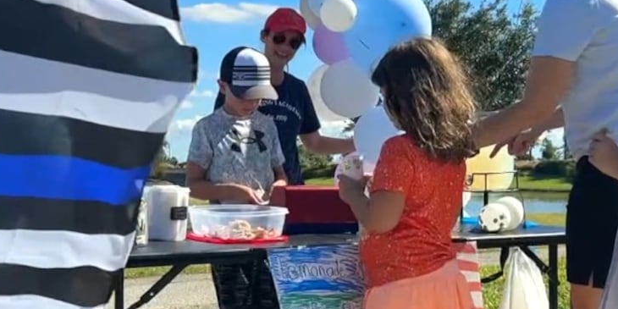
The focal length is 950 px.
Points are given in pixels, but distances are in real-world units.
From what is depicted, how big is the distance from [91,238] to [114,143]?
0.17 meters

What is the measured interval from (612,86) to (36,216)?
1.92 m

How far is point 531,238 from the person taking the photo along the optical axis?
11.1ft

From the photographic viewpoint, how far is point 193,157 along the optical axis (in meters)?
3.74

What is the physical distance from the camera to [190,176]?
12.2ft

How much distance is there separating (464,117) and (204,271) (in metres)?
6.71

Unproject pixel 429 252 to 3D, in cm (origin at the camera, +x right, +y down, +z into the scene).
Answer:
(37, 31, 297)

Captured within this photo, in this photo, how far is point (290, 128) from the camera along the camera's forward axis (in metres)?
4.28

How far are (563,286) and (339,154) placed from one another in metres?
3.91

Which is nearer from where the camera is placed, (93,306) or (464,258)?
(93,306)

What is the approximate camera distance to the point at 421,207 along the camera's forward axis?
9.63ft

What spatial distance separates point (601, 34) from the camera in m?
2.84

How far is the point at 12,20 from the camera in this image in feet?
5.11

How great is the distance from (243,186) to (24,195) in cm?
209

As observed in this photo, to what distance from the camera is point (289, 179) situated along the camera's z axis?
4283mm

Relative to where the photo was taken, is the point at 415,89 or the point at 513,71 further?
the point at 513,71

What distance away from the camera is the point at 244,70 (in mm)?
3658

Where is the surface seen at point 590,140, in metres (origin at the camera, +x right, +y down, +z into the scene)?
(0.85, -0.04, 2.92)

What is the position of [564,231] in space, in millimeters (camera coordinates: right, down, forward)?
(936, 283, 3549)

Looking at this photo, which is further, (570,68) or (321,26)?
(321,26)

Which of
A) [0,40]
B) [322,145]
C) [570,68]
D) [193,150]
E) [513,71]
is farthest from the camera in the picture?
[513,71]

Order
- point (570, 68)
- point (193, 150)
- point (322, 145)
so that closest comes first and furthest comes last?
1. point (570, 68)
2. point (193, 150)
3. point (322, 145)

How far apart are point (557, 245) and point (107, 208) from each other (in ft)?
7.56
